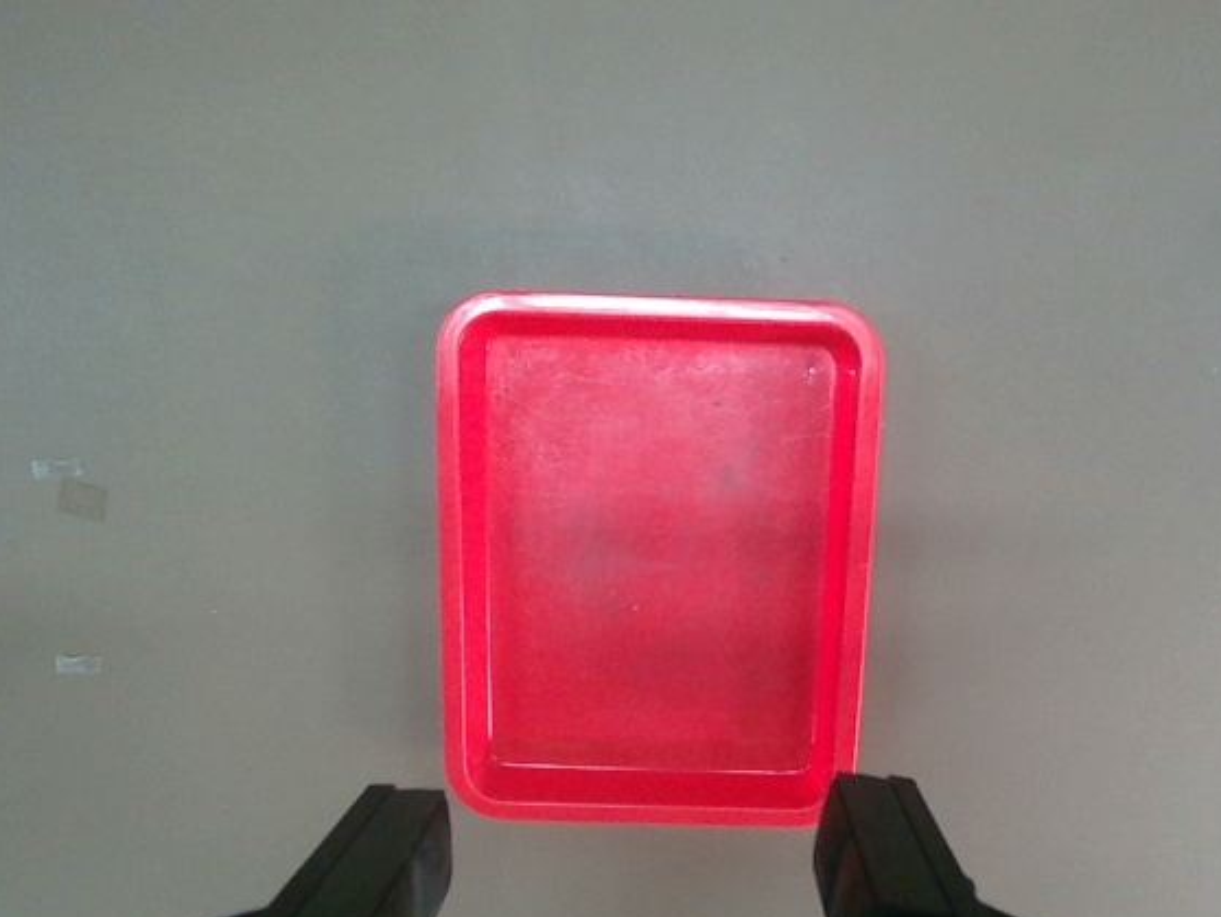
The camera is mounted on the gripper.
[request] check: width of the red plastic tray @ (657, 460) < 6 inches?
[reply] No
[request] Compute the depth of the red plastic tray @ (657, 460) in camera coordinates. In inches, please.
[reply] ~21 inches
